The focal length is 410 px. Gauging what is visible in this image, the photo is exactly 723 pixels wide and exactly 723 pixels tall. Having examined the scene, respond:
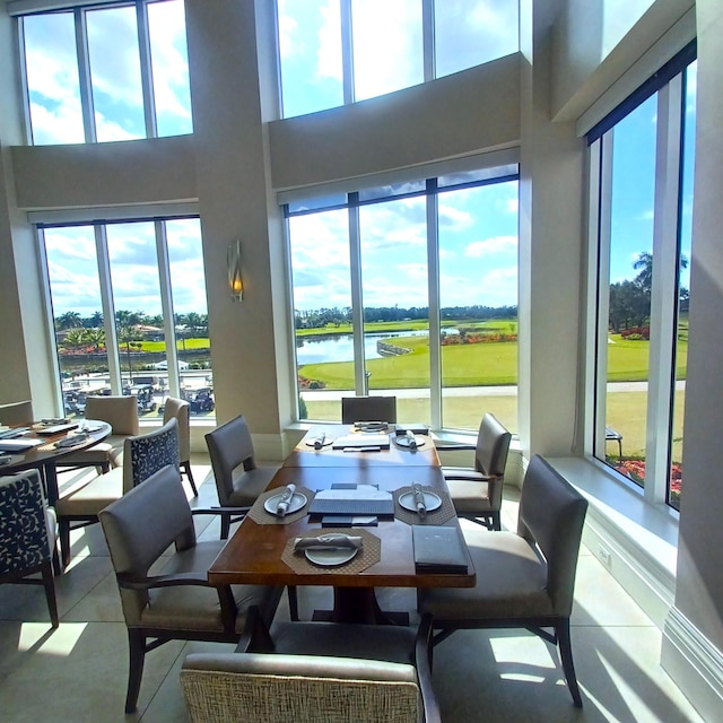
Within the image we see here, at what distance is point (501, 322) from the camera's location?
3.86 meters

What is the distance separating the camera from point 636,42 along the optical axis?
2199 mm

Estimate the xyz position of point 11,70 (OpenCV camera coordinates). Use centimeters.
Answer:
(-423, -352, 500)

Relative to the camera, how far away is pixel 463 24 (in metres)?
3.67

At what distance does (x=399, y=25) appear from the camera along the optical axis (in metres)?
4.01

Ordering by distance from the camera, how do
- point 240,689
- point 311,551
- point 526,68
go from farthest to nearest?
point 526,68
point 311,551
point 240,689

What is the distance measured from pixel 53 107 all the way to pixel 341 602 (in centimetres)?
649

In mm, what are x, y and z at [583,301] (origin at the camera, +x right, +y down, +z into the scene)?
(1754, -477, 3266)

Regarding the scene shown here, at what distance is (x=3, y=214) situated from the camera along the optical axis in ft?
15.9

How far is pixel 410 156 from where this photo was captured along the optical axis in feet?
12.5

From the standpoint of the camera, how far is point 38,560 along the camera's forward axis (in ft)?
7.09

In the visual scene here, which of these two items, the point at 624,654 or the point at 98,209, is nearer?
the point at 624,654

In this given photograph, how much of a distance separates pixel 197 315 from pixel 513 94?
405cm

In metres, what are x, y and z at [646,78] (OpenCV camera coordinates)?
(1.62, -1.61, 2.35)

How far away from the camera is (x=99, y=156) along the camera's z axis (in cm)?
484

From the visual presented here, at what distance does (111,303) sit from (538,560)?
544cm

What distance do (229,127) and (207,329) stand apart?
226cm

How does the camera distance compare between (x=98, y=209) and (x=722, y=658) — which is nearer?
(x=722, y=658)

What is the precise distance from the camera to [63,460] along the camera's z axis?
12.2 feet

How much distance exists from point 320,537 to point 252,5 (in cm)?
501

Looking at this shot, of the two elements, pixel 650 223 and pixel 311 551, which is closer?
pixel 311 551

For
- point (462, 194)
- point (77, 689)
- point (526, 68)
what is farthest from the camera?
point (462, 194)

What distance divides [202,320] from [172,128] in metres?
2.27
